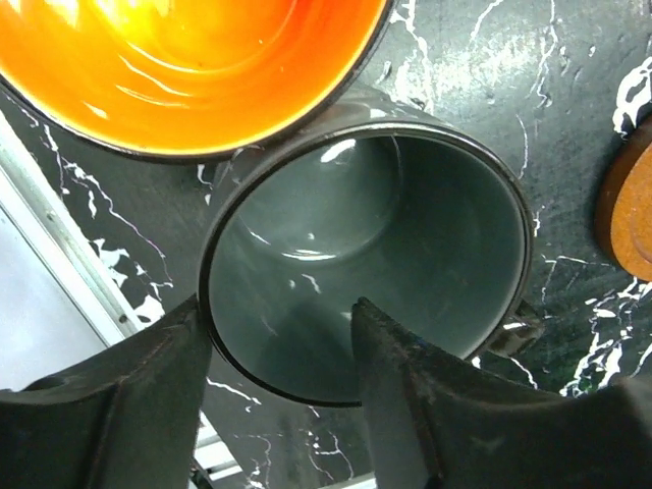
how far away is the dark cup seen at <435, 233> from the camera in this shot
Maybe 0.162 m.
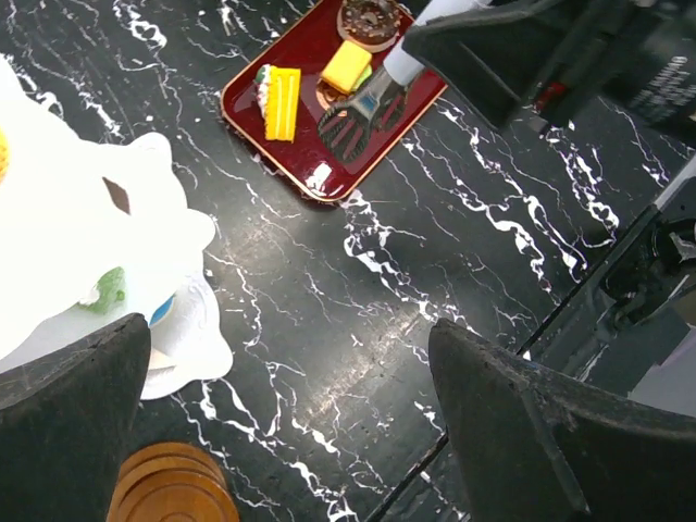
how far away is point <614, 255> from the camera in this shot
Maybe 0.583 m.
